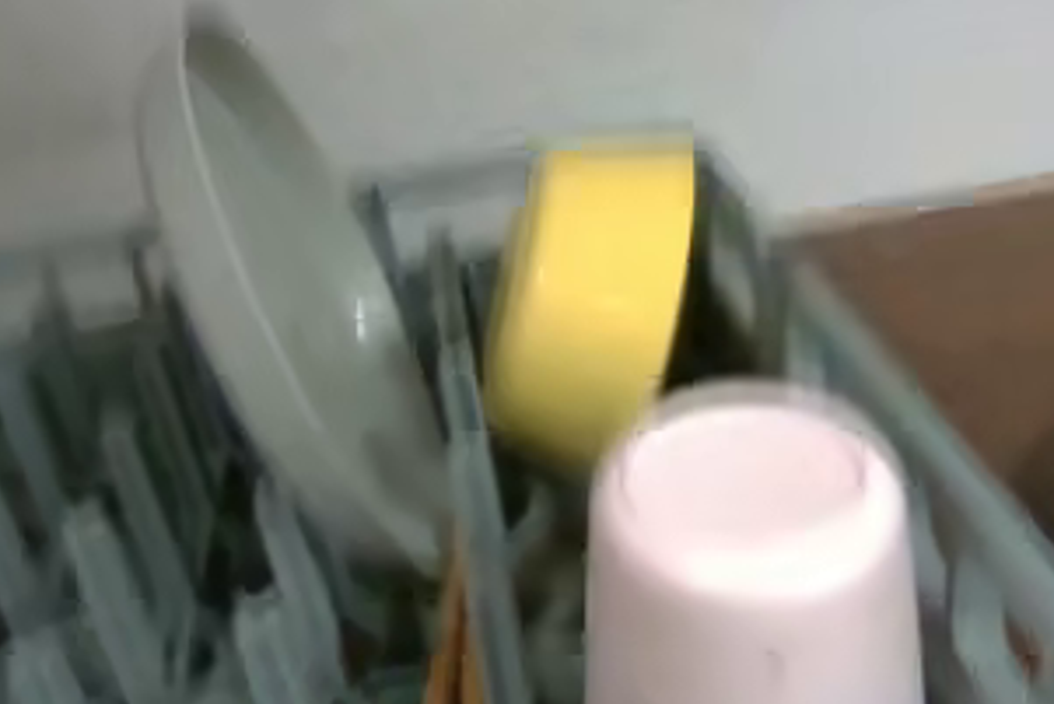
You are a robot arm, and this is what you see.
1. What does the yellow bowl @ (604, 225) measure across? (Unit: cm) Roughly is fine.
About 5 cm.
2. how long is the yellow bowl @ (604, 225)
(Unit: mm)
Around 103 mm long.
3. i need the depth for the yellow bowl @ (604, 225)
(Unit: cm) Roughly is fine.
Depth: 34 cm.
